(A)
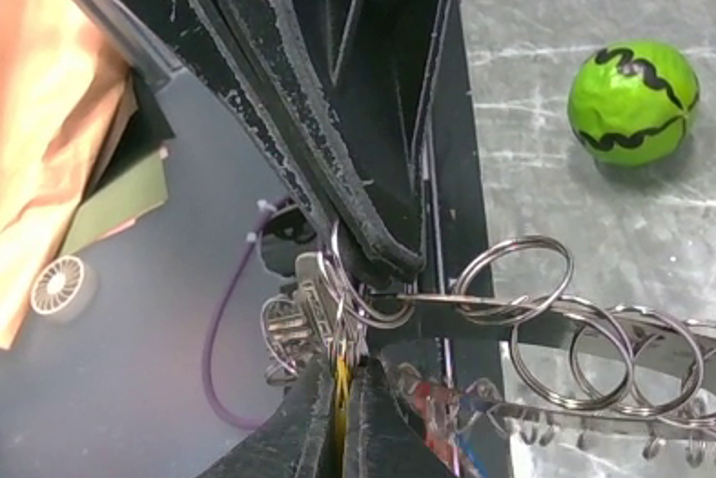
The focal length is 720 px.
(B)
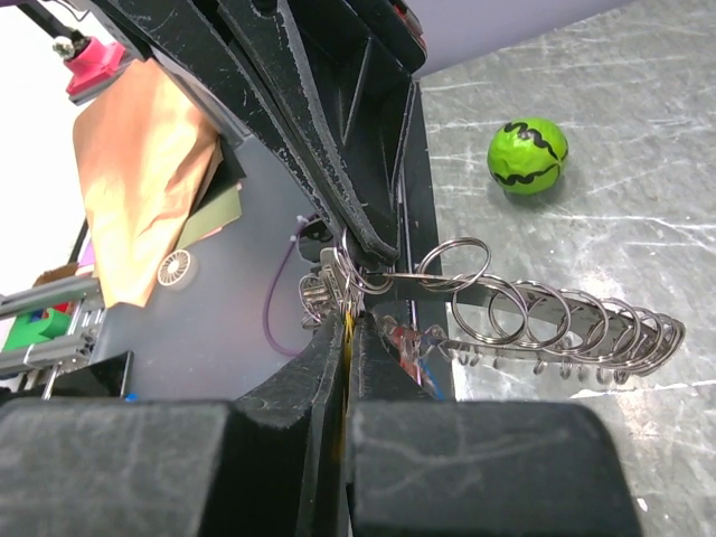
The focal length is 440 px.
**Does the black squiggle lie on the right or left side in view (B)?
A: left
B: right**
B

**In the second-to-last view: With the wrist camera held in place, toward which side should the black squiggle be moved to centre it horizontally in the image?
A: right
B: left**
B

